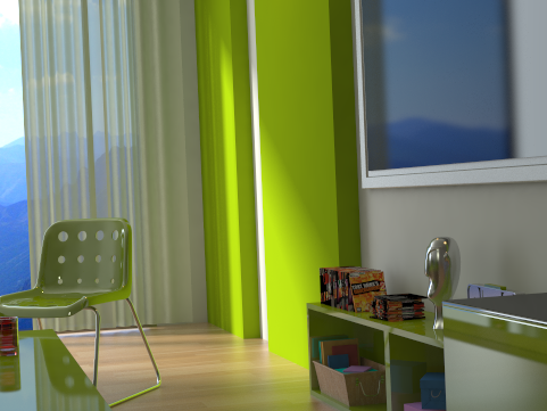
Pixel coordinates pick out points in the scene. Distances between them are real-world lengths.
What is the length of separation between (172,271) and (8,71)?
21.9 ft

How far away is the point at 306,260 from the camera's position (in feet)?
15.5

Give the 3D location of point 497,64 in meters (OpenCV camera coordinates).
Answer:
(0.69, -0.43, 3.13)

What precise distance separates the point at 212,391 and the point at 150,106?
2.64 meters

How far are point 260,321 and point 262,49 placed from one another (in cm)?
160

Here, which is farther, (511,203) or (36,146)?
(36,146)

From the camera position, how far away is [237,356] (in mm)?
5211

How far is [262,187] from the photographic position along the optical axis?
17.6 feet

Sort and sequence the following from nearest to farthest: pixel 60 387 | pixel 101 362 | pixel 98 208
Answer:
pixel 60 387
pixel 101 362
pixel 98 208

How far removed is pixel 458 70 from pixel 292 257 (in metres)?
1.77

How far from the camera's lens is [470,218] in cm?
340

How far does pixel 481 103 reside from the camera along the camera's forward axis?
10.6 feet

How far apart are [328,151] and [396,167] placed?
0.56m

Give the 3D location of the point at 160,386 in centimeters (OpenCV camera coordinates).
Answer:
(-50, 80, 447)

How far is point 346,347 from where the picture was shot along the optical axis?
411cm

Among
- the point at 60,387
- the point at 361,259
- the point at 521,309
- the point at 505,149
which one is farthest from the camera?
the point at 361,259

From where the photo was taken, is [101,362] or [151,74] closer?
[101,362]

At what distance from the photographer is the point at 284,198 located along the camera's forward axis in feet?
16.4

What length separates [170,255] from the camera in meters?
6.47

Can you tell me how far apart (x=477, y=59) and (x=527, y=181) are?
48cm

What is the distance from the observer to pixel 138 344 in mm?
5791

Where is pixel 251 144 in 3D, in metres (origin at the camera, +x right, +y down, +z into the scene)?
(-0.13, -0.36, 5.86)

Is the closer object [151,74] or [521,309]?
[521,309]
